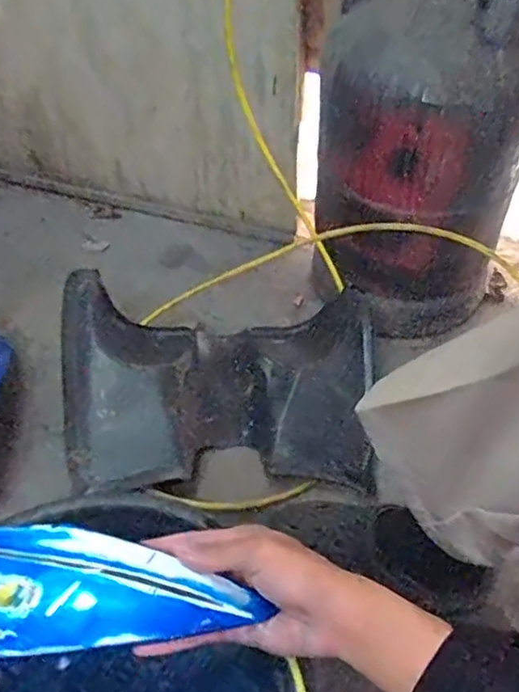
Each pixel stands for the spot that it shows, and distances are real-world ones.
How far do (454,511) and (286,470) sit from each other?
0.286m

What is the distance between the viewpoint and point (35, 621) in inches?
15.88

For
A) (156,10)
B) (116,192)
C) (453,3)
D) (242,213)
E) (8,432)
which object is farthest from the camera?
(116,192)

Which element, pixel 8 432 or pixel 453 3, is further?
pixel 8 432

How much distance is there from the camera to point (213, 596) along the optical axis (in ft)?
1.357

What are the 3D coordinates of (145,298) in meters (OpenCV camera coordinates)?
(-0.198, -0.084, 1.102)

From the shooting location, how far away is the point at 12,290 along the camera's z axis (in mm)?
1110

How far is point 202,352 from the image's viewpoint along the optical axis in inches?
36.10

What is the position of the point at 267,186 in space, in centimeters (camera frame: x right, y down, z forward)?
(1.6, -28.2, 106.8)

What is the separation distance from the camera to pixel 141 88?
104.3 cm

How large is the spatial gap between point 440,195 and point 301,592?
542mm

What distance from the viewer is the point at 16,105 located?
119.0cm

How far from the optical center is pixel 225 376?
2.914 feet

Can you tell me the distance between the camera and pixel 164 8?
92.8cm

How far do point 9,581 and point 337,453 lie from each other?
1.521ft

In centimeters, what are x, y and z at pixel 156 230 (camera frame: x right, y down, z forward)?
(-19.3, -22.0, 117.9)

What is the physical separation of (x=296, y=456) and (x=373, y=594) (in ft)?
1.320

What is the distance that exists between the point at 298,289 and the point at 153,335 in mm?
270

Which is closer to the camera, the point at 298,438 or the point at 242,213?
the point at 298,438

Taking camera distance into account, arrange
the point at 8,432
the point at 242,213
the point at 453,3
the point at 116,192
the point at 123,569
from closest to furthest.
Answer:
the point at 123,569 < the point at 453,3 < the point at 8,432 < the point at 242,213 < the point at 116,192

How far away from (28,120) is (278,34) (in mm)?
559

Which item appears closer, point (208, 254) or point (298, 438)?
point (298, 438)

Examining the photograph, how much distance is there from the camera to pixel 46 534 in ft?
1.403
